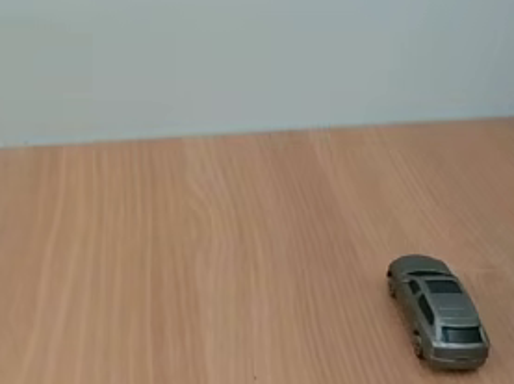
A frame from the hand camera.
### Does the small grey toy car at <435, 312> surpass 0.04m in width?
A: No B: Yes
A: No

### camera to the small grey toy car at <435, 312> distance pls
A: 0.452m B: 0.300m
B: 0.300m

